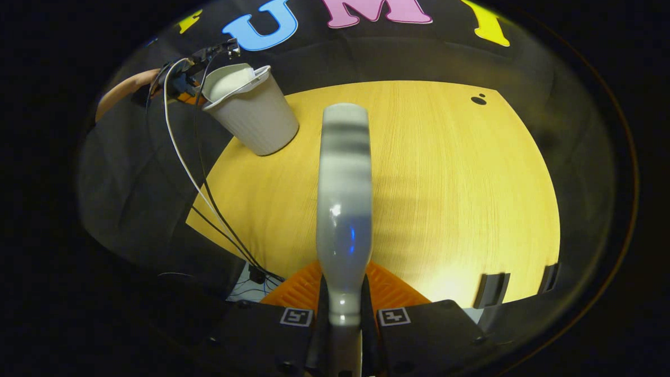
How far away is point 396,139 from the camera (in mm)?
363

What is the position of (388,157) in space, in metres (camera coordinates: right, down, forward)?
(0.108, -0.072, 0.347)

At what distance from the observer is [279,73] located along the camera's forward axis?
0.537m

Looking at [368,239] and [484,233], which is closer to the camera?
[368,239]

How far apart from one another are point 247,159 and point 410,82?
1.983ft

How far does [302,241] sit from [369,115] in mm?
376

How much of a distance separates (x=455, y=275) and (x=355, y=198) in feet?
0.830

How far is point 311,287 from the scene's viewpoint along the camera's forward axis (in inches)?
3.90

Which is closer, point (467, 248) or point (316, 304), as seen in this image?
point (316, 304)

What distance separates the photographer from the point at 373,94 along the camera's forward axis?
474mm

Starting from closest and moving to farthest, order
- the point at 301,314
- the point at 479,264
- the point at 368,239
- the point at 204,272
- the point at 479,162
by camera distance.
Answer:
1. the point at 301,314
2. the point at 368,239
3. the point at 479,264
4. the point at 479,162
5. the point at 204,272

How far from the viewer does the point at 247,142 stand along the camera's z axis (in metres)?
0.415

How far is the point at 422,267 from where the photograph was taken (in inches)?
9.05

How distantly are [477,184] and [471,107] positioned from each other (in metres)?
0.282

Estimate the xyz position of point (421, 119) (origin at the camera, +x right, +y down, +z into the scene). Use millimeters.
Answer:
(207, -192, 370)

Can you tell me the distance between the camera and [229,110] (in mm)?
299

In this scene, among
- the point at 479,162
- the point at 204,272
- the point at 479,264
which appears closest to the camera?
the point at 479,264

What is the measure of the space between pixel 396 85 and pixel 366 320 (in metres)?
0.636

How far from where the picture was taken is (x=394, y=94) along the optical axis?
44.6 centimetres

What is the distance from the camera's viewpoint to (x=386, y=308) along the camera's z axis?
74 millimetres

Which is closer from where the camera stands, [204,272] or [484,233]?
[484,233]

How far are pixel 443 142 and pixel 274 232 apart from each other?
41.7cm

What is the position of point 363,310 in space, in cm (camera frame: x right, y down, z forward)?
(1.4, 7.2, 7.2)
